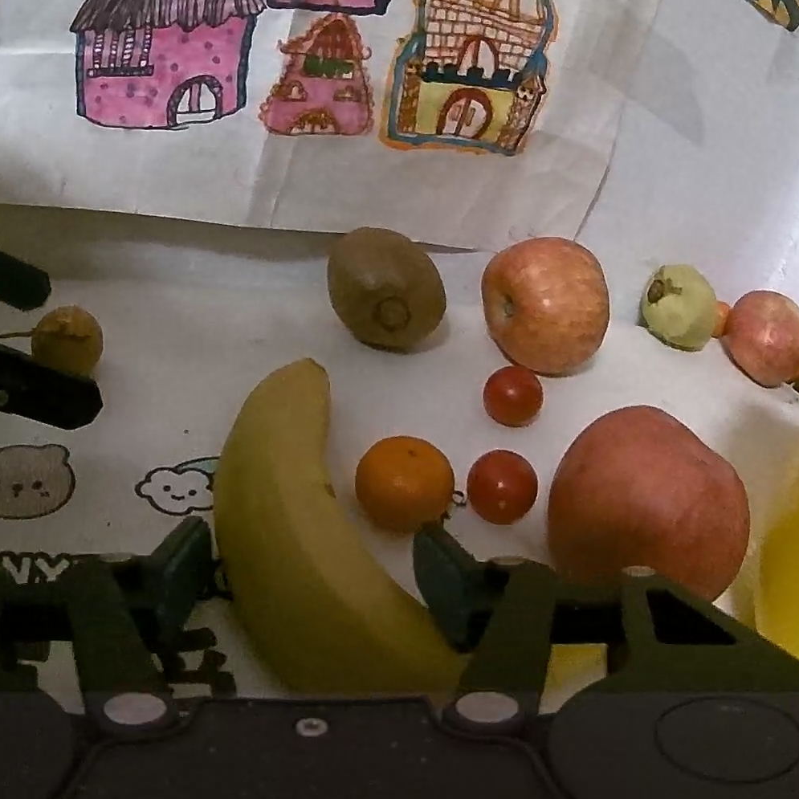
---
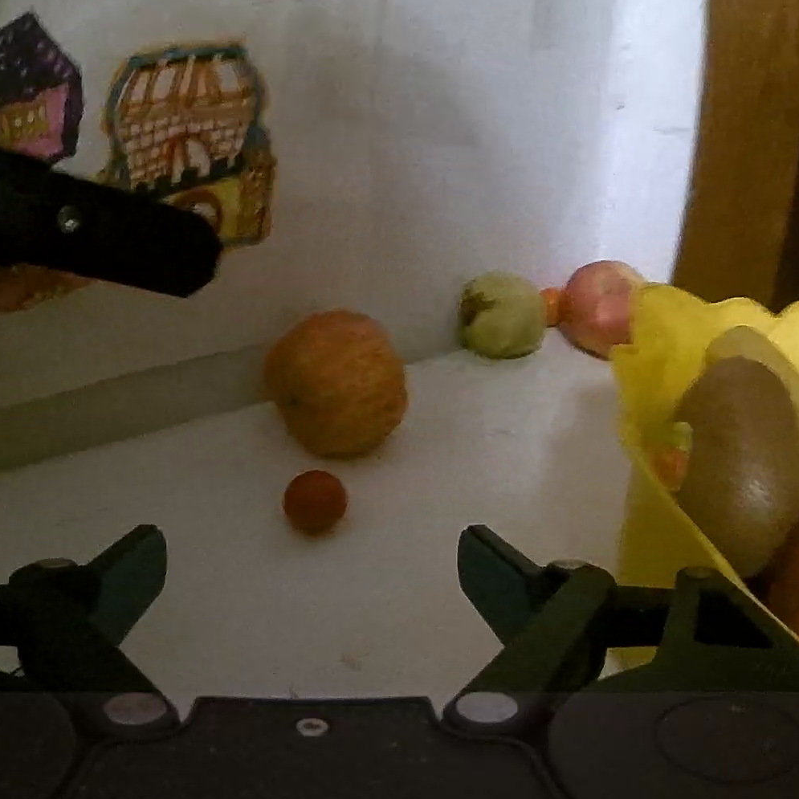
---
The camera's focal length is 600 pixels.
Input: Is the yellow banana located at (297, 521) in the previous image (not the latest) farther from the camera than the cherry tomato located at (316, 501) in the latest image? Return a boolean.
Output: False
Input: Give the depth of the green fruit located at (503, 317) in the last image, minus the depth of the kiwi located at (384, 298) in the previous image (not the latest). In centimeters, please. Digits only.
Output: 9.8
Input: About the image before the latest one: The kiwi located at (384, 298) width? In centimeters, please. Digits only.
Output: 4.9
